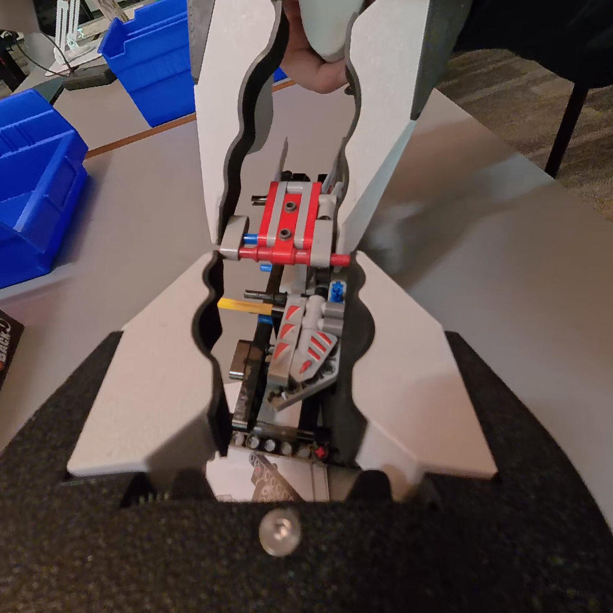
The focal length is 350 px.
The spot at pixel (390, 458) further away than the spot at pixel (456, 167)?
No
The spot at pixel (408, 422) further away than the spot at pixel (576, 193)?
No
The spot at pixel (334, 340) further away than the spot at pixel (37, 427)?
Yes
Distance of the spot at pixel (462, 412) from the lens? (in cm) Round it. Reply in plain English.
Seen from the camera, the spot at pixel (462, 412) lies at a depth of 8 cm.
how far the spot at pixel (37, 427) from the spot at pixel (576, 193)
(in cm) Round it. Reply in plain English.
As the crow flies, the spot at pixel (37, 427) to the spot at pixel (576, 193) is 157 cm.
